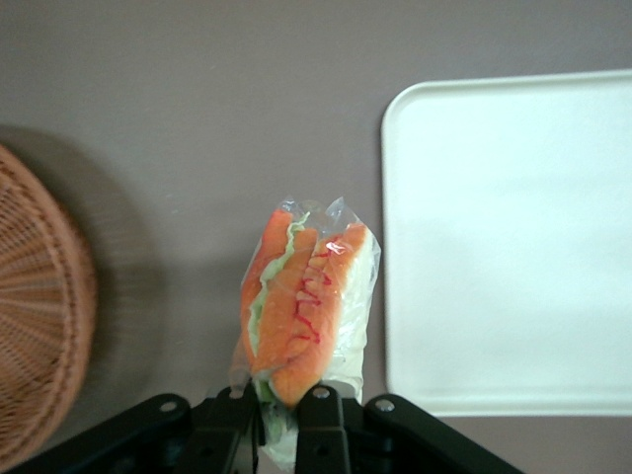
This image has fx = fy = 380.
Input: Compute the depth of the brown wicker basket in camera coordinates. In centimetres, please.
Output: 31.8
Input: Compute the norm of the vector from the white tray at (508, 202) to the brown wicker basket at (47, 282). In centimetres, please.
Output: 38.2
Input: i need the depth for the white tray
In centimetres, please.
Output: 30.0
